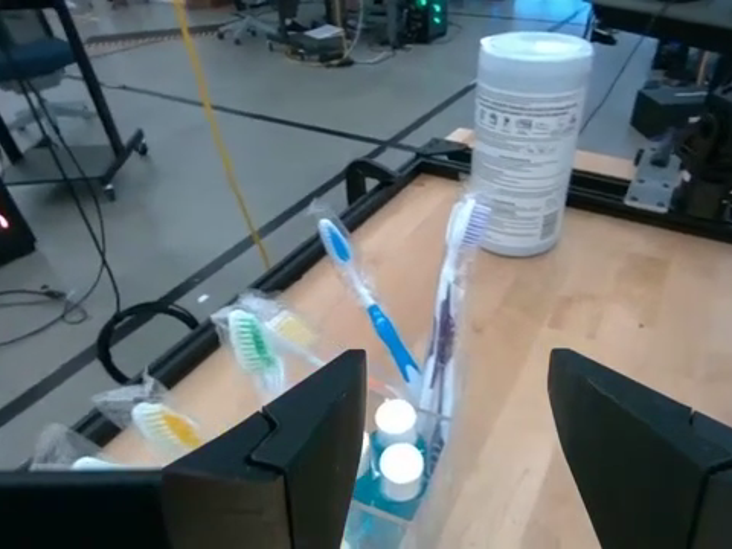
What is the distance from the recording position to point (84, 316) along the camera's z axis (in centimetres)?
183.7

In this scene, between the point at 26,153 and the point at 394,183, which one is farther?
the point at 26,153

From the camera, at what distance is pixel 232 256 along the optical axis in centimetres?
206.9

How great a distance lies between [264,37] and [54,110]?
7.961 ft

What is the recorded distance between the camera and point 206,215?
235.0 centimetres

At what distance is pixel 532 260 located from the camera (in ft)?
1.74

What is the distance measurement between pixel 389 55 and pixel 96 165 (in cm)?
277.6

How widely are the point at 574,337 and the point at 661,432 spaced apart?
1.310 ft

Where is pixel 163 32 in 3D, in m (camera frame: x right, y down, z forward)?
(-2.043, -2.459, 5.212)

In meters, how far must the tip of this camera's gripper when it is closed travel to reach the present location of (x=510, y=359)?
0.33

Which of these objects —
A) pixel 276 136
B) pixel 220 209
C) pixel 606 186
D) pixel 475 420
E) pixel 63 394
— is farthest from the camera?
pixel 276 136

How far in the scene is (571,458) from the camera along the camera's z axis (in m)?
0.09

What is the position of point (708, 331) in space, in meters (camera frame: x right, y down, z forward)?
(0.314, 0.053, 0.425)

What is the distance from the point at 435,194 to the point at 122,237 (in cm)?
196.1

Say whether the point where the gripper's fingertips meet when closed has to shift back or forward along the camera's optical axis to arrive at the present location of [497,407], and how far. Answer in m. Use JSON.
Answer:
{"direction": "forward", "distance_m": 0.274}

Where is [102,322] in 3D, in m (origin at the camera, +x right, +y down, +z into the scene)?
(-0.916, 0.169, 1.806)

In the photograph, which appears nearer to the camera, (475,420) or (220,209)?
(475,420)

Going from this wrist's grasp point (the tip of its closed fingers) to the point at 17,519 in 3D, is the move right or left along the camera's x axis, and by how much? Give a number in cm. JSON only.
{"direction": "left", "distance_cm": 4.6}

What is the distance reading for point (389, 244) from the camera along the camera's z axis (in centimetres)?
57.4

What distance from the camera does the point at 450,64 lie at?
410.6cm

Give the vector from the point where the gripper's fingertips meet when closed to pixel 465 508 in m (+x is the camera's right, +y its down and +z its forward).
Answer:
(0.047, 0.135, 0.213)

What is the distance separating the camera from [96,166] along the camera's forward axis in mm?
2555

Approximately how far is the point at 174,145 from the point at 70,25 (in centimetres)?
80.3

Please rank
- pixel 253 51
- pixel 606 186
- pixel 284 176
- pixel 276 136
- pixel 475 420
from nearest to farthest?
pixel 475 420 < pixel 606 186 < pixel 284 176 < pixel 276 136 < pixel 253 51

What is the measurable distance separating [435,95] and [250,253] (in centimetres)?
209.4

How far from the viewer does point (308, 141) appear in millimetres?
2977

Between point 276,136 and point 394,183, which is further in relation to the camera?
point 276,136
